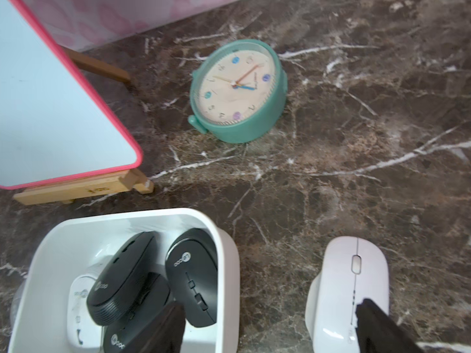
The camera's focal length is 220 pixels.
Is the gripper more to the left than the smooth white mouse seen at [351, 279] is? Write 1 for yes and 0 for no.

1

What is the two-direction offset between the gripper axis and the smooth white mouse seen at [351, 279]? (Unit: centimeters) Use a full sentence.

To line the gripper up with the smooth white mouse seen at [351, 279] in its own frame, it should move 7.3 cm right and 6.1 cm down.

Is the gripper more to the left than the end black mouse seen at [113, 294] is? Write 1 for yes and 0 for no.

0

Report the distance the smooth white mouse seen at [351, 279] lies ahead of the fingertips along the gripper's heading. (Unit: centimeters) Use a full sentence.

Depth-wise, along the approach, the smooth white mouse seen at [351, 279] lies in front of the fingers by 7.3 cm.

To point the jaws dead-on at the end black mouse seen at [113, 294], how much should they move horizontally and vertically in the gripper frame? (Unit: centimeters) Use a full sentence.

The in-plane displacement from the gripper axis to the end black mouse seen at [113, 294] amounts to 15.7 cm left and 10.0 cm down.

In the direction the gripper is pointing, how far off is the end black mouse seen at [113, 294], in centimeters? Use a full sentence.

Ignoring sideways offset, the end black mouse seen at [113, 294] is ahead of the fingertips along the gripper's pointing direction by 8.9 cm.

